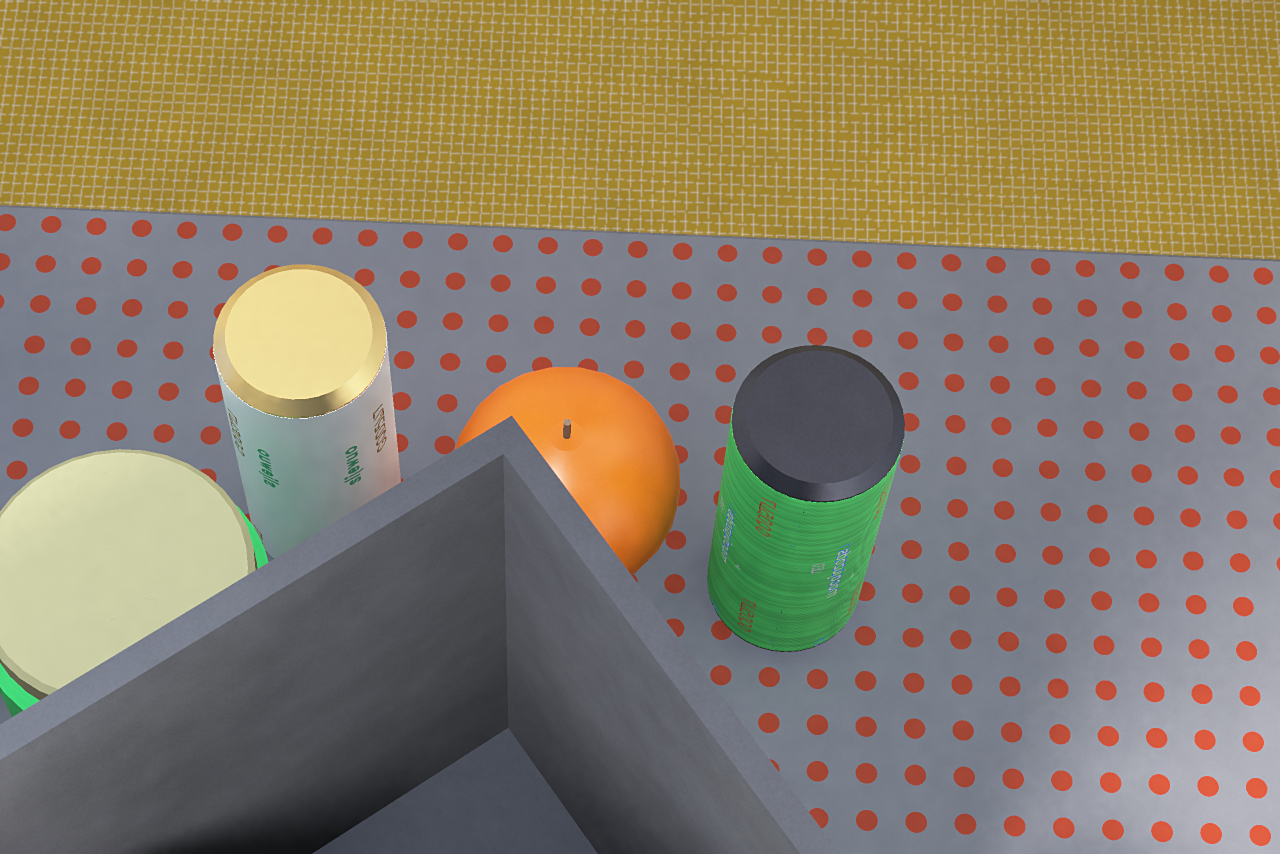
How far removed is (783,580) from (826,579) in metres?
0.01

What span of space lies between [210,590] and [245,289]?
0.343ft

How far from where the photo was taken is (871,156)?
6.877 feet

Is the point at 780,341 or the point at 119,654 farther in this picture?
the point at 780,341

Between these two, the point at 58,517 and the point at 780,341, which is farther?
the point at 780,341

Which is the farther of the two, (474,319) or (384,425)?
(474,319)

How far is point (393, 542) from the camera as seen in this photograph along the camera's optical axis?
73.1 cm

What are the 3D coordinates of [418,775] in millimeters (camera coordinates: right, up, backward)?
(-73, -115, -905)

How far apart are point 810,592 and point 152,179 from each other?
127.0cm

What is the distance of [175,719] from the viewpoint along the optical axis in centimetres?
73.6

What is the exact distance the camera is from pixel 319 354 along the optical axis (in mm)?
836

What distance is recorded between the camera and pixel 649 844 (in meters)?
0.83

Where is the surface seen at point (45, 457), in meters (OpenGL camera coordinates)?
(-0.209, -0.011, -0.964)

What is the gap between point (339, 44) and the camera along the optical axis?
6.962ft

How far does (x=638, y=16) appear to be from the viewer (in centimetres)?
214.4

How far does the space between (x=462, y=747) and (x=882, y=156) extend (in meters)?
1.25

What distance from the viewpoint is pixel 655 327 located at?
1.00 metres
